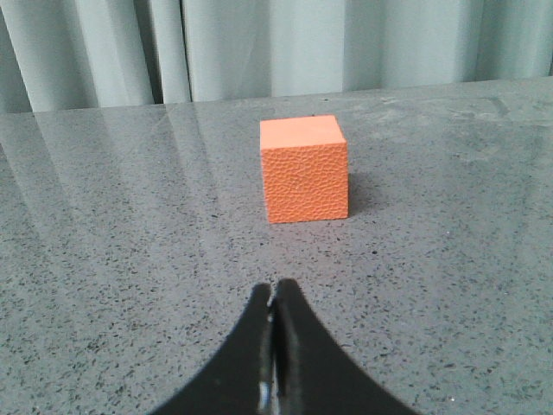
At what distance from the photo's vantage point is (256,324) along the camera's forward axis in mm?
88

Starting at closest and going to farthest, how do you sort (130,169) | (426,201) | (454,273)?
(454,273) → (426,201) → (130,169)

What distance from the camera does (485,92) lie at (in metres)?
0.57

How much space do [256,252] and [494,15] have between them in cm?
54.3

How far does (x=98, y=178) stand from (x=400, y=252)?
294 mm

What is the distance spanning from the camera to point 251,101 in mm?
630

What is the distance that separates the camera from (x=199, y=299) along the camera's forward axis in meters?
0.24

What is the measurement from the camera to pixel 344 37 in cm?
60.2

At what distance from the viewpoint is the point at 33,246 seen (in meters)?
0.31

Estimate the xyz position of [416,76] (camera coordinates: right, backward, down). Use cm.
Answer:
(21.1, -63.5, -17.9)

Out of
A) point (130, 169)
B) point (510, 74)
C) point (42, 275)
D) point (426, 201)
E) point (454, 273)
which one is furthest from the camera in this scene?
point (510, 74)

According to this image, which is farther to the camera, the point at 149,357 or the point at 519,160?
the point at 519,160

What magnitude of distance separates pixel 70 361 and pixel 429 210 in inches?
9.66

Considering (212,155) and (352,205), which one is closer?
(352,205)

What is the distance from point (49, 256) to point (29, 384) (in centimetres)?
11.5

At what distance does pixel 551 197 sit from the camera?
1.023 ft

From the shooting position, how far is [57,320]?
0.24m

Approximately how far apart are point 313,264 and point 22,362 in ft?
0.54

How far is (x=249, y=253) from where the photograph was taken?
0.28 m

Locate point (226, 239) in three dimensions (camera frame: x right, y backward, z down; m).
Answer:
(-0.033, -0.298, 0.029)

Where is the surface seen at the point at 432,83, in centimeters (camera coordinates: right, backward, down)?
(23.6, -63.6, -16.9)

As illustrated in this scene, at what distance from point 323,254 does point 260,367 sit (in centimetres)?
20.3
